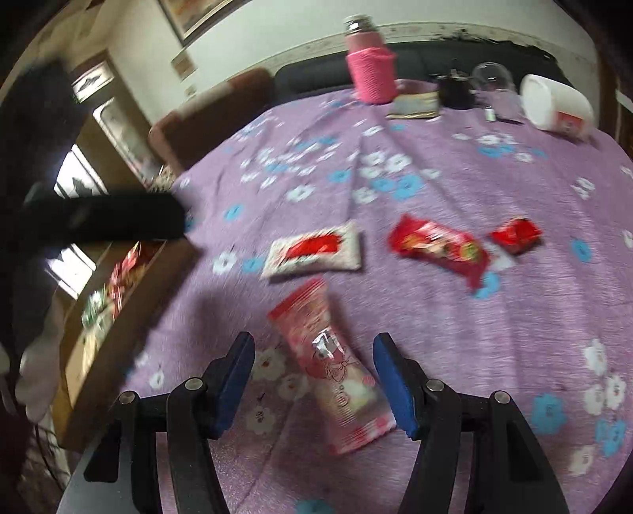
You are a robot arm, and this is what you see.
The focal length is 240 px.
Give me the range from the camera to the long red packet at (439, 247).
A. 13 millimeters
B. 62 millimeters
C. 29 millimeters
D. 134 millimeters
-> D
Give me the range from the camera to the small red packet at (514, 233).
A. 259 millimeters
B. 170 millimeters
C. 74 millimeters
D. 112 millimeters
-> D
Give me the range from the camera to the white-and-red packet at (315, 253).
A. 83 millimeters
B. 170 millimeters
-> B
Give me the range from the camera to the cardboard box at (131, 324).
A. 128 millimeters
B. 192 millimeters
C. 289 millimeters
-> B
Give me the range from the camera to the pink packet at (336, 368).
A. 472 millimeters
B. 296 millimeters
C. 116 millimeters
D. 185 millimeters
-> C
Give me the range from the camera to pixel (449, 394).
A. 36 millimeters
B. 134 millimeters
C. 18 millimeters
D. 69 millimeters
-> D
